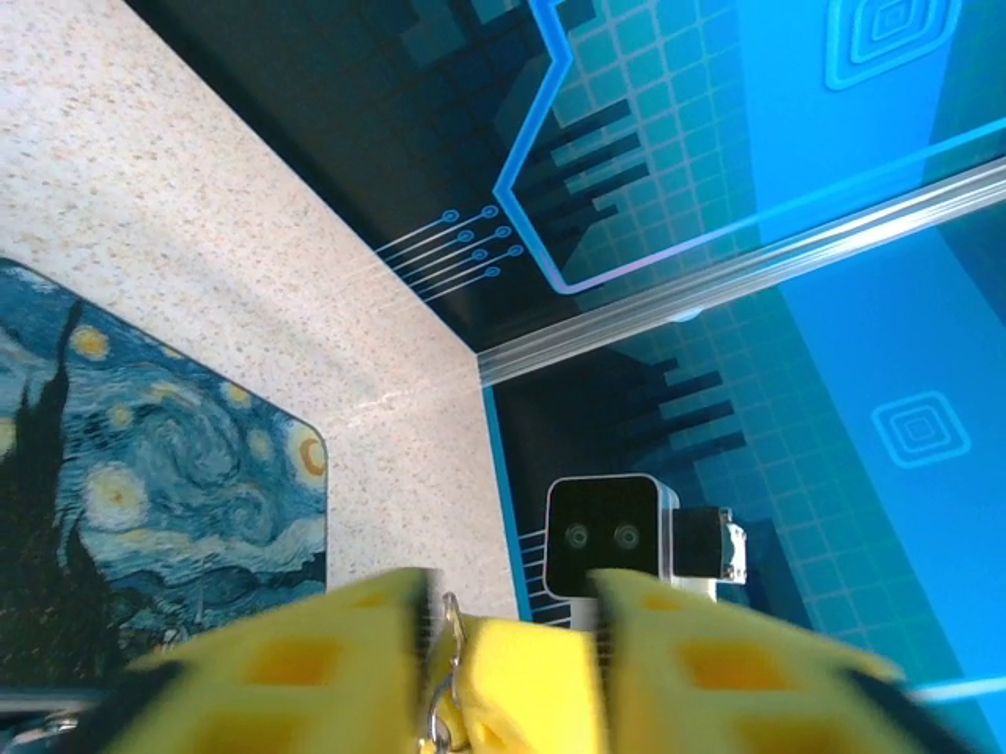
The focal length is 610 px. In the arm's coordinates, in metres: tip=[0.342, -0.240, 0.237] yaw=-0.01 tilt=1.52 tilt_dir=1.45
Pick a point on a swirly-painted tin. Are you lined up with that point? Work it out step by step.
Swirly-painted tin: at (142, 503)
Spot straight below the gripper: left of the picture
Offset right in the picture ≈ 0.014 m
Offset up in the picture ≈ 0.091 m
Picture right, in the arm's axes = (cos(yaw), sin(yaw)) = (cos(-0.01), sin(-0.01)) = (1.000, -0.010)
Picture up, in the arm's axes = (-sin(yaw), cos(yaw)) = (0.010, 1.000)
Move = offset right × picture right + offset up × picture up = 0.014 × (1.000, -0.010) + 0.091 × (0.010, 1.000) = (0.015, 0.091) m
Target = tip + move = (0.342, -0.240) + (0.015, 0.091) = (0.357, -0.149) m
Distance to move = √(0.015² + 0.091²) = 0.092 m
Lined up (within 0.02 m)? 0.092 ≥ 0.02, so no
